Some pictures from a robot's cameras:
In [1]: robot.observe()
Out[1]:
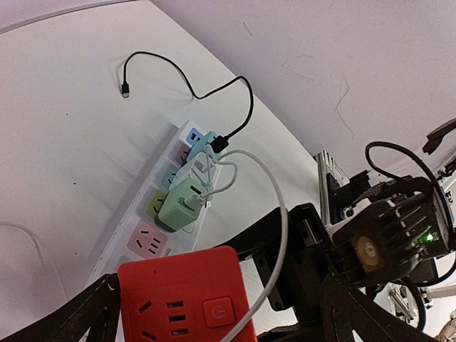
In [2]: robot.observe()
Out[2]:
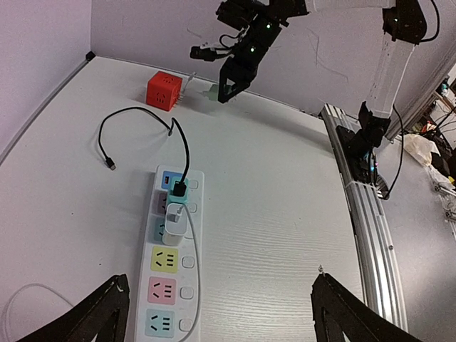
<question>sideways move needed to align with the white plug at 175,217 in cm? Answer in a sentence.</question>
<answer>In the left-right direction, the white plug at 175,217 is displaced from the claw by 5.5 cm left.</answer>
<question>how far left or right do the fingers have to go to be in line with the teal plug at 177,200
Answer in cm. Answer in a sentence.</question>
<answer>The TCP must translate sideways to align with the teal plug at 177,200, by 5.4 cm left.</answer>
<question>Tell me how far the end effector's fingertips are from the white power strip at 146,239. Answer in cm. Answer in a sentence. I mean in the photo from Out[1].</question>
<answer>From the end effector fingertips to the white power strip at 146,239 it is 14.3 cm.</answer>
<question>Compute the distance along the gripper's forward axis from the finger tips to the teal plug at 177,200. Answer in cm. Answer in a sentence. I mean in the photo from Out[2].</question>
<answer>Ignoring sideways offset, the teal plug at 177,200 is ahead of the fingertips along the gripper's axis by 19.1 cm.</answer>
